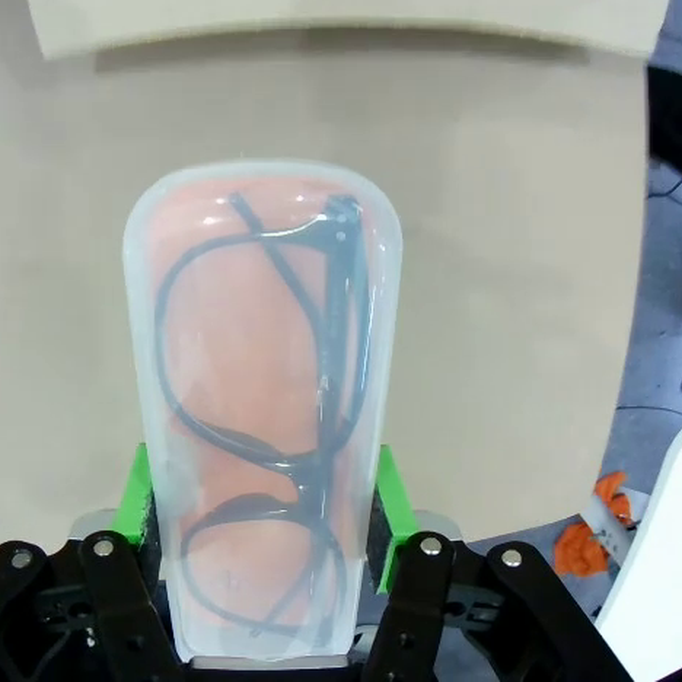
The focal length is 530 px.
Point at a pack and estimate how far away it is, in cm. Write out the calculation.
Location: (260, 347)
Endpoints: (142, 410), (383, 410)
Apparent size = 383 − 142 = 241 px
Physical size ≈ 5.6 cm
Distance = focal length × physical size ÷ apparent size = 530 × 5.6 ÷ 241 = 12.3 cm
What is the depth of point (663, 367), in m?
1.400
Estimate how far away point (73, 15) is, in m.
0.202
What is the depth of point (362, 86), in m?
0.265
